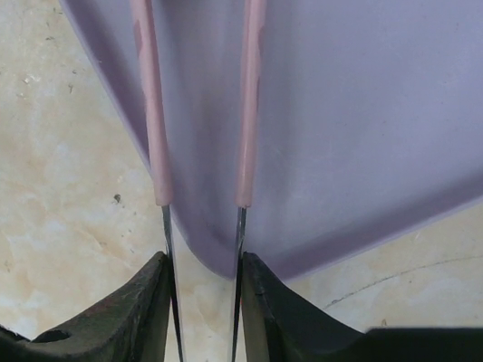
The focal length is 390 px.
Determine if the end effector, advanced 0.03 m along its pointing direction, would still be short of the lilac tray at pixel 433,80. Answer in JSON. Answer: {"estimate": true}
How far must I translate sideways so my jaws align with the lilac tray at pixel 433,80, in metres? Answer in JSON. Positive means right. Answer: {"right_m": 0.089}
